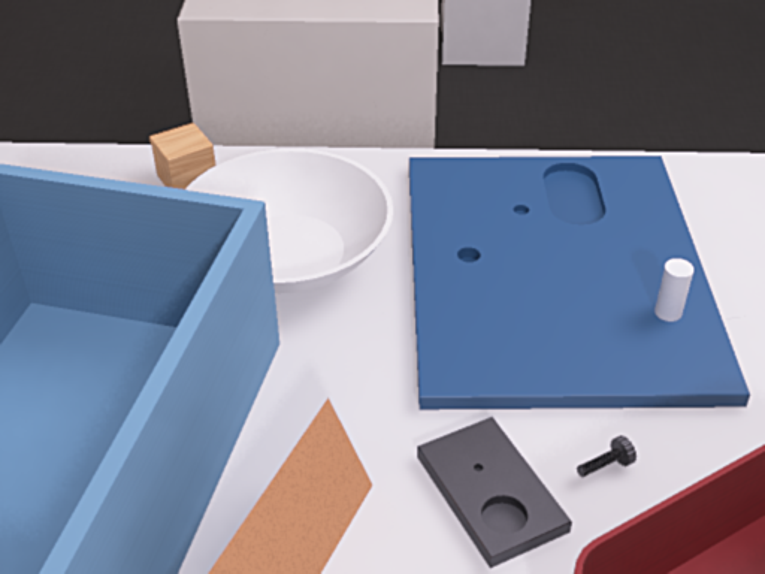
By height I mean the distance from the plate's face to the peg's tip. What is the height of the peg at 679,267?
1.2 inches

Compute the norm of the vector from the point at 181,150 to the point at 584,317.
10.5 inches

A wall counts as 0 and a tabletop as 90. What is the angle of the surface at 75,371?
90°

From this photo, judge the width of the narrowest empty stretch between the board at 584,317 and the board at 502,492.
0.4 inches

